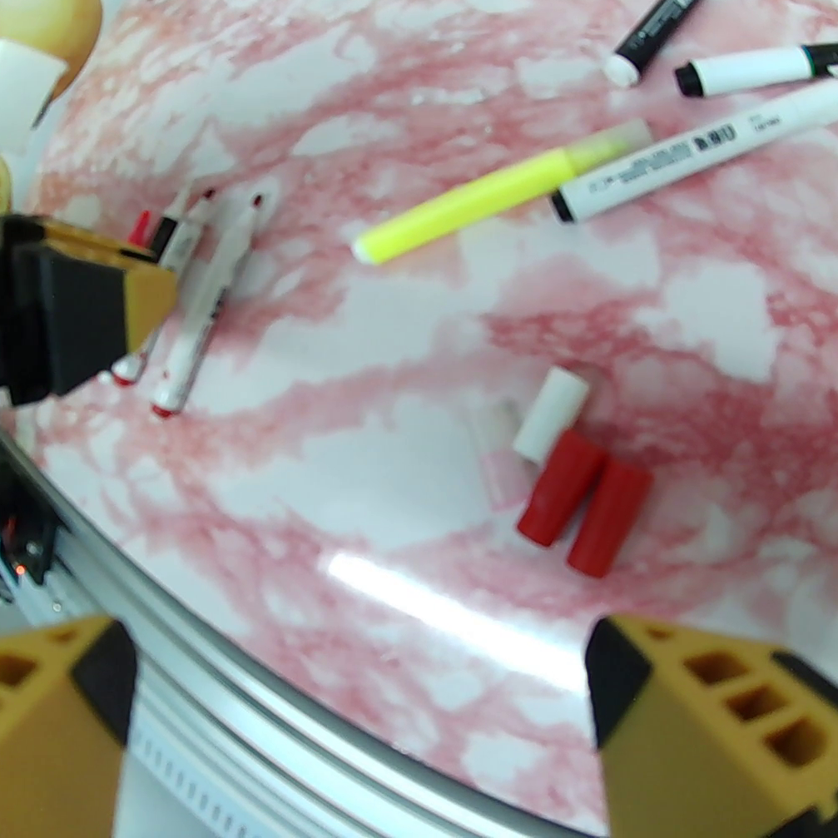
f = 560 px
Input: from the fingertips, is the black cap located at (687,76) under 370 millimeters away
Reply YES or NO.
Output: YES.
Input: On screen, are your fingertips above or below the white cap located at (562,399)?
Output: Below.
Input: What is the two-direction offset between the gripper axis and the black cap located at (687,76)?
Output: 124 millimeters to the right, 119 millimeters up.
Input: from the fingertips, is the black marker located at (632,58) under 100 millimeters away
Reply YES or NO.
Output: NO.
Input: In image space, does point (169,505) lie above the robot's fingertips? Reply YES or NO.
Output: YES.
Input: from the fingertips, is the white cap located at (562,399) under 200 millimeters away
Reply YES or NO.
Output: YES.
